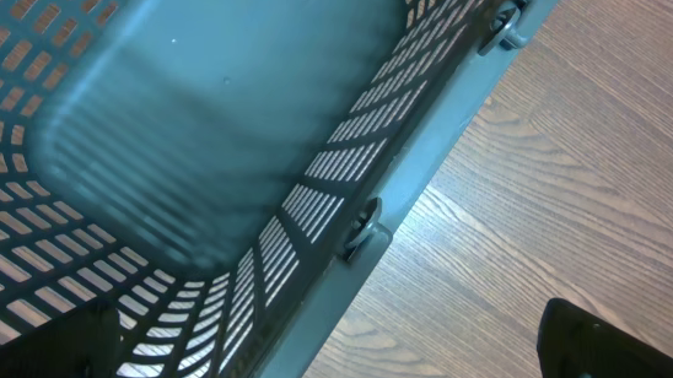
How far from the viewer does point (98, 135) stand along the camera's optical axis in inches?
15.46

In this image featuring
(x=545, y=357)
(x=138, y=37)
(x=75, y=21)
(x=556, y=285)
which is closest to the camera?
(x=545, y=357)

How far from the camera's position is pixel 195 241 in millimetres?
406

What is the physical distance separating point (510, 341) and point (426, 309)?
0.11 meters

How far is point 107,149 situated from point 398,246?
0.32 m

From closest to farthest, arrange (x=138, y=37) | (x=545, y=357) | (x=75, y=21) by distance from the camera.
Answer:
(x=545, y=357), (x=75, y=21), (x=138, y=37)

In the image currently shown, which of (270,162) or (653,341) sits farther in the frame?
(653,341)

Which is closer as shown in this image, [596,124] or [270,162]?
[270,162]

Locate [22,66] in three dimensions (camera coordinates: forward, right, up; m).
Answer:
(0.338, -0.277, 0.108)

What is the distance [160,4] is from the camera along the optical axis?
0.40 metres

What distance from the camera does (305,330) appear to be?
0.16m

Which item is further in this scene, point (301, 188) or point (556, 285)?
point (556, 285)

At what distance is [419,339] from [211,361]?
27.0 cm

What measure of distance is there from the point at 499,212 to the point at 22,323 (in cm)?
43.7

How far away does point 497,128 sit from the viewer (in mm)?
458

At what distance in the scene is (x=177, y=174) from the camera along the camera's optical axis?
0.40 m

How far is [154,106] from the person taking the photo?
1.312 feet

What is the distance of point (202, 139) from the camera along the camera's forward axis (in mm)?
407

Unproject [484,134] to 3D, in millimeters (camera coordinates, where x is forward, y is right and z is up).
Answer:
(456, 168, 62)

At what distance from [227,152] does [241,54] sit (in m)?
0.10

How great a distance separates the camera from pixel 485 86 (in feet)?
0.60

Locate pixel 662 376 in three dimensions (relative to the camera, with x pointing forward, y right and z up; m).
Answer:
(0.063, 0.050, -0.029)

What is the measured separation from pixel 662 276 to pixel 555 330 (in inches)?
20.85
